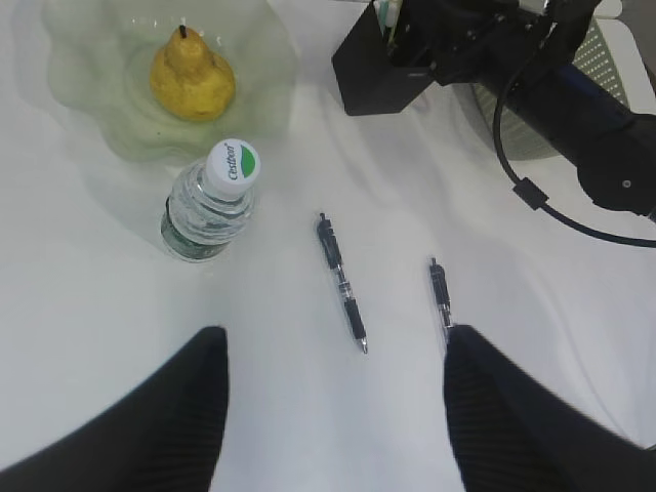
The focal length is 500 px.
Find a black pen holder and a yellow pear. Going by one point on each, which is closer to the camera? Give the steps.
Black pen holder: pixel (376, 86), depth ≈ 51.2 cm
Yellow pear: pixel (192, 81), depth ≈ 43.9 cm
Comparison: 43.9 < 51.2
Answer: yellow pear
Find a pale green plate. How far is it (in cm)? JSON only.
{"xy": [106, 40], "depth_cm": 47.0}
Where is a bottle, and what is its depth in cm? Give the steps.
Pixel: (212, 195)
Edge pixels: (183, 171), (242, 230)
Size in the image = √((242 - 183)² + (230 - 171)²) = 83 px
Physical size ≈ 5.9 cm
Distance = focal length × physical size / size in the image = 500 × 5.9 / 83 = 35.5 cm
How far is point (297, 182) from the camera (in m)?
0.52
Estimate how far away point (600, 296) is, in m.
0.65
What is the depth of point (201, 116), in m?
0.47
